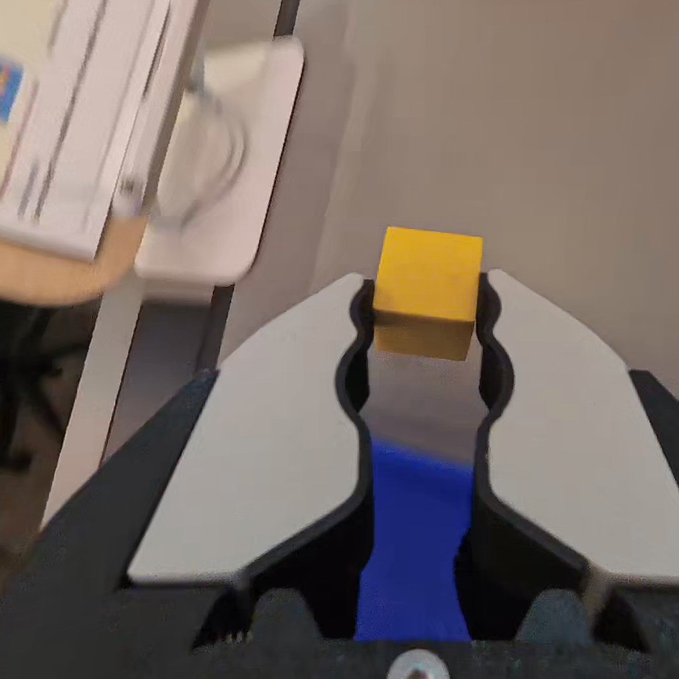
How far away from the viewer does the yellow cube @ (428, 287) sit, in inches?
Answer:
About 4.9 inches from the camera.
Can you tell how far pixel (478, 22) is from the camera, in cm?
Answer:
Maybe 37.5 centimeters.
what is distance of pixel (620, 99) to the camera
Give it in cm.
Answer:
Maybe 30.3 centimeters.
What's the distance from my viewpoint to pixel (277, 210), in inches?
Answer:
The camera is 18.2 inches from pixel (277, 210).
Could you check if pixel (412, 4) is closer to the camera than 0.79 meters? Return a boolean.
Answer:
true
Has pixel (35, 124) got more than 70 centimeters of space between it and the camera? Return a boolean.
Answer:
false
